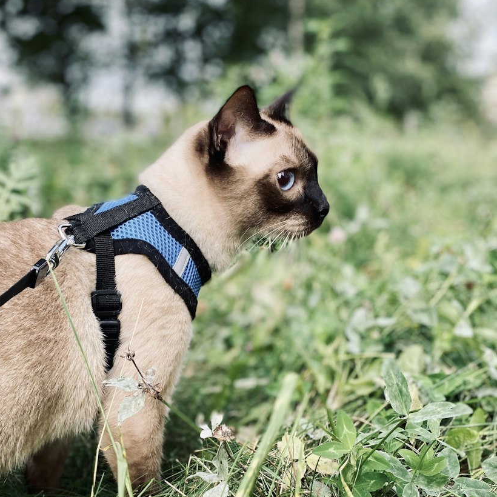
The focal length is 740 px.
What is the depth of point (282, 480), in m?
0.49
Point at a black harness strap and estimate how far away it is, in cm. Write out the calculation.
Position in the image: (104, 252)
Edge pixels: (106, 370), (111, 207)
Span in pixels = √((111 - 106)² + (370 - 207)²) = 163 px
Real span ≈ 12.2 cm
Distance from the camera = focal length · real span / span in pixels = 740 · 12.2 / 163 = 55.4 cm
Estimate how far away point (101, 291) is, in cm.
54.8
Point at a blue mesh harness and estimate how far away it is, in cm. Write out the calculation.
Position in the image: (143, 239)
Edge pixels: (111, 367), (127, 196)
Span in pixels = √((127 - 111)² + (367 - 196)²) = 172 px
Real span ≈ 13.0 cm
Distance from the camera = focal length · real span / span in pixels = 740 · 13.0 / 172 = 55.9 cm
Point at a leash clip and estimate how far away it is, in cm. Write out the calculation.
Position in the image: (55, 253)
Edge pixels: (34, 285), (69, 224)
Span in pixels = √((69 - 34)² + (285 - 224)²) = 70 px
Real span ≈ 4.9 cm
Distance from the camera = focal length · real span / span in pixels = 740 · 4.9 / 70 = 51.8 cm
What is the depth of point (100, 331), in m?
0.55
